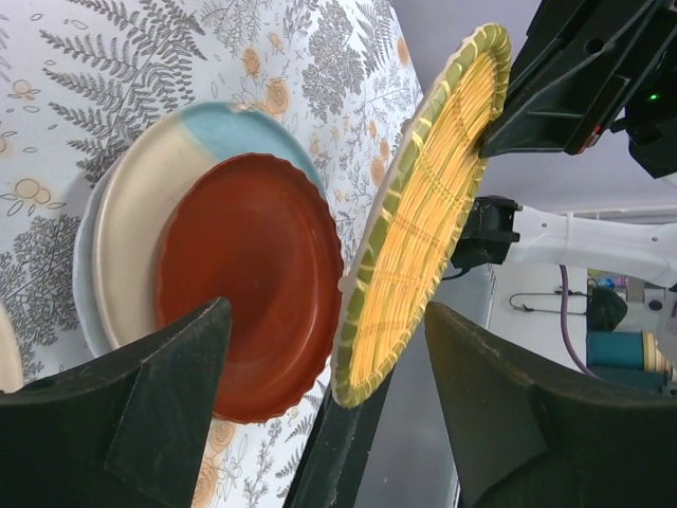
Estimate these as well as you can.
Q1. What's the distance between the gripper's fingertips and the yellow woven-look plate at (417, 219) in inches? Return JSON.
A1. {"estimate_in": 3.6}

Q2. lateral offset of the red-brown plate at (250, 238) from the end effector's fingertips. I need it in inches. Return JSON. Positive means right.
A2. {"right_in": -2.1}

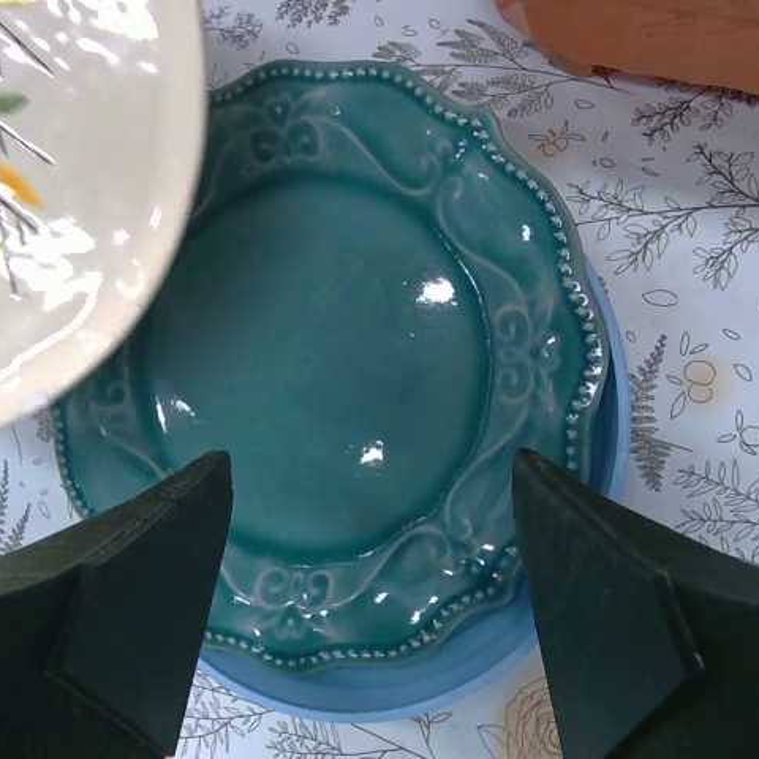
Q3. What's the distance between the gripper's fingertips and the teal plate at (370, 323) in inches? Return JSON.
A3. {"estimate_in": 3.0}

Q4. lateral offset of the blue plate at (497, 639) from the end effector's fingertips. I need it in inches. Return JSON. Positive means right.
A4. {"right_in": 1.5}

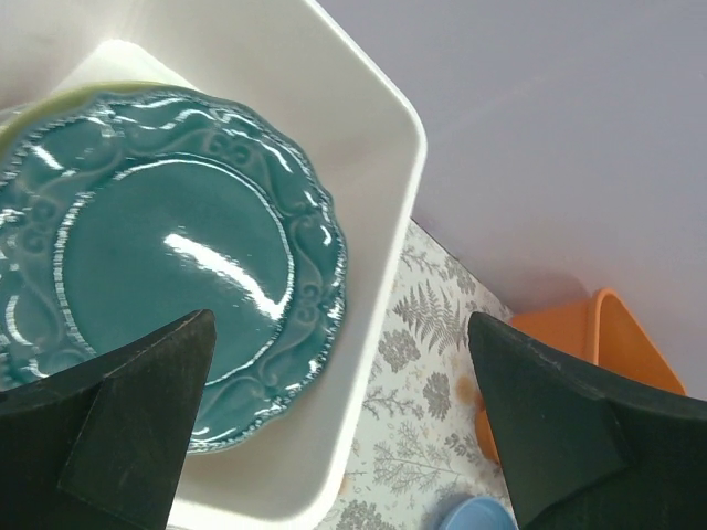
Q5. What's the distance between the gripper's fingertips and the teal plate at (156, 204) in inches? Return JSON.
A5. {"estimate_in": 5.9}

